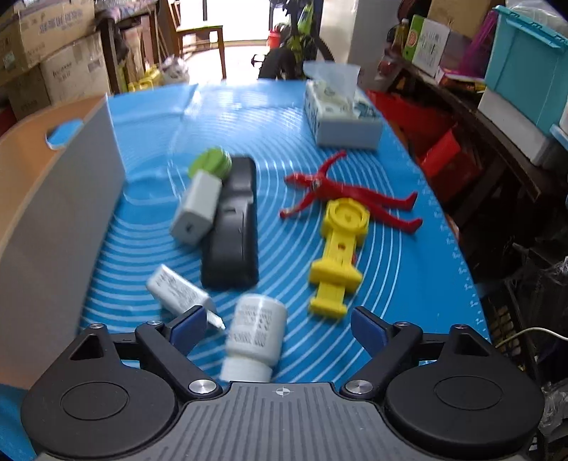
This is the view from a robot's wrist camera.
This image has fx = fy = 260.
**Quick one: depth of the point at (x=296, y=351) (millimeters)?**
Looks like 187mm.

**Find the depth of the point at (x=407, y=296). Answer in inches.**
The depth is 8.6in.

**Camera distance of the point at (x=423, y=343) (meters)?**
Close to 0.082m.

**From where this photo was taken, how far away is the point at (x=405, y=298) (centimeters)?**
About 21.7cm.

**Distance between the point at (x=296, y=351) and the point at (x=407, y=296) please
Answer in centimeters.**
About 11.1cm.

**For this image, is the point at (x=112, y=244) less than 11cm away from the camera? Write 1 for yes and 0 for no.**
0

